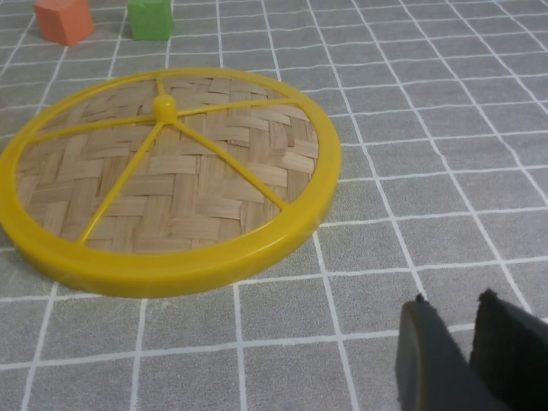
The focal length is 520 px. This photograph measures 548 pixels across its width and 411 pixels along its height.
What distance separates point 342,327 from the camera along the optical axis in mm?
254

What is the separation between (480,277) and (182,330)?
15.7 cm

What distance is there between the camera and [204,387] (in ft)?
0.757

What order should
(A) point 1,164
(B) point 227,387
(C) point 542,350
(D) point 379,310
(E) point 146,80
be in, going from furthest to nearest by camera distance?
1. (E) point 146,80
2. (A) point 1,164
3. (D) point 379,310
4. (B) point 227,387
5. (C) point 542,350

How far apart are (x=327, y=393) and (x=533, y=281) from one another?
0.420 ft

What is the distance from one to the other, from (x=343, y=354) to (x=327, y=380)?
0.016 meters

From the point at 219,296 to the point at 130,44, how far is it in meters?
0.324

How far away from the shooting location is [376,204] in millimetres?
323

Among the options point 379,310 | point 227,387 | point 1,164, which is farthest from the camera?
point 1,164

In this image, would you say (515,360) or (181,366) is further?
(181,366)

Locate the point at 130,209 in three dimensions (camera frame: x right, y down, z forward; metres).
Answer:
(-0.080, 0.002, 0.285)

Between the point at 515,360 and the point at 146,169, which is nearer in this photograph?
the point at 515,360

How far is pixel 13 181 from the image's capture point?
313mm

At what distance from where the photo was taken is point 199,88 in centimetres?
37.8

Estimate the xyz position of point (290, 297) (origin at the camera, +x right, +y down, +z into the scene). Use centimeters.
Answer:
(0.9, 4.8, 26.8)

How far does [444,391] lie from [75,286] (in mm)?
234

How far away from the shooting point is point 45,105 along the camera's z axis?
0.413m

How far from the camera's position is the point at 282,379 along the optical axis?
234 millimetres

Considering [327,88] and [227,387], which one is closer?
[227,387]

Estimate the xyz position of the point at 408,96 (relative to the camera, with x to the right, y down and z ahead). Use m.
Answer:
(0.106, -0.086, 0.416)

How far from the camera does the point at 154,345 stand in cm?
24.7

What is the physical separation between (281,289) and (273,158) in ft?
0.278

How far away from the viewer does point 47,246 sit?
0.894 ft
